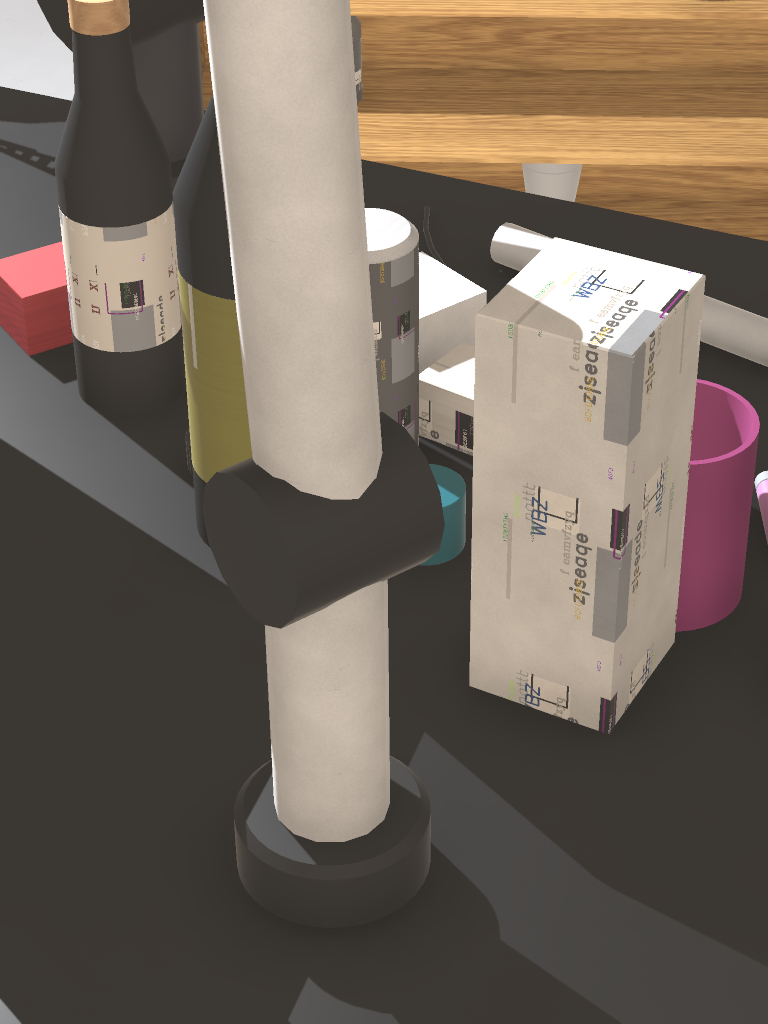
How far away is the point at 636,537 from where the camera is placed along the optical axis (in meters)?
0.95

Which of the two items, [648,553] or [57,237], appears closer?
[648,553]

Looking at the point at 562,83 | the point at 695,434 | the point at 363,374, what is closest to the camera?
the point at 363,374

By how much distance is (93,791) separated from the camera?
38.17 inches

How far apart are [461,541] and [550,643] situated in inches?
5.22

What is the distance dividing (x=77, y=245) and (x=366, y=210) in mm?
157

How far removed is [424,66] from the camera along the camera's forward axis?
2.91 meters

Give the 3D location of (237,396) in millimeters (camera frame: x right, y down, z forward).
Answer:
(-69, -54, 1046)

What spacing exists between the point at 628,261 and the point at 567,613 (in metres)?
0.15

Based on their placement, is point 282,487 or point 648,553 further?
point 648,553

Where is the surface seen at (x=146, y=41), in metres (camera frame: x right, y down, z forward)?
(-0.141, -0.280, 1.325)

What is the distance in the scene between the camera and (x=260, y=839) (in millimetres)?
894

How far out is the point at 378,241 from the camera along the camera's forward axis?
3.581 feet

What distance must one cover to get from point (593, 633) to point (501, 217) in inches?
19.12

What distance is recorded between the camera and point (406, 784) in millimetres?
920

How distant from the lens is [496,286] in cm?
132.2

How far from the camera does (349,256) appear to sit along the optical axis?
756mm
